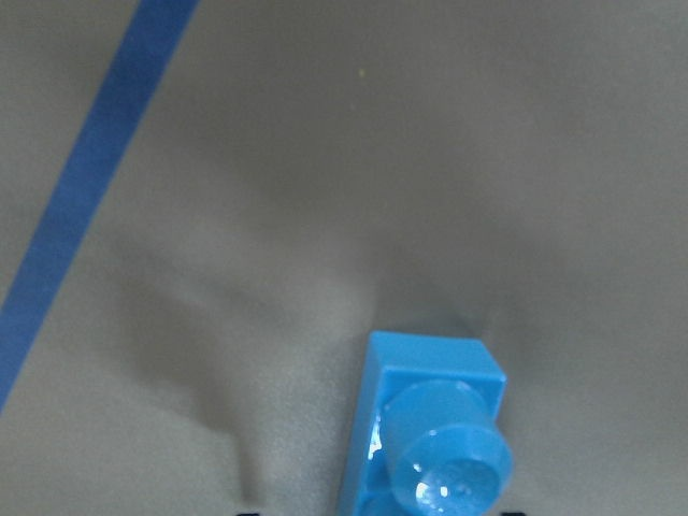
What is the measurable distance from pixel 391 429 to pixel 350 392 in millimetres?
26

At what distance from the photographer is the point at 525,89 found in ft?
0.416

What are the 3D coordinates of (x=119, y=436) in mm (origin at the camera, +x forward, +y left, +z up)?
(151, 68, -53)

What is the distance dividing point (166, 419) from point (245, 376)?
2.8 centimetres

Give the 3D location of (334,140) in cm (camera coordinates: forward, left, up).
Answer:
(12.6, 0.2, 3.0)

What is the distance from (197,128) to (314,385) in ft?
0.261

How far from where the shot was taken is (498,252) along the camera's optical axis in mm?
139

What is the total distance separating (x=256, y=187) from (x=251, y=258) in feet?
0.063

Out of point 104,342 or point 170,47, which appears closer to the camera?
point 170,47

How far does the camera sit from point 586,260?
144 mm

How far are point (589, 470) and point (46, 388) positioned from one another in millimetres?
176

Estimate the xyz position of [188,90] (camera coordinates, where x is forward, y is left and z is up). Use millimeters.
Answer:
(123, 38, 42)

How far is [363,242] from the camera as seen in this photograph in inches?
5.30

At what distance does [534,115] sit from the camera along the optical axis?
12.9 centimetres

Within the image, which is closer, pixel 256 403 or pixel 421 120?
pixel 421 120

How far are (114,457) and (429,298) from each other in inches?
4.23

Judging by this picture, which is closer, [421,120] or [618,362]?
[421,120]

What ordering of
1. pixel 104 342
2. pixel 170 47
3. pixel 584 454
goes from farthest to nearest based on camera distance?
pixel 584 454
pixel 104 342
pixel 170 47

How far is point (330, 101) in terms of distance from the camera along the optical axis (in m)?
0.124

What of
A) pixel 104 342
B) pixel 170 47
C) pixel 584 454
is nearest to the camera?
pixel 170 47

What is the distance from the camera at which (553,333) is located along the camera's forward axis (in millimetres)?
151

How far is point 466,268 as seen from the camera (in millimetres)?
140

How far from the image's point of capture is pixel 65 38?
0.118 m
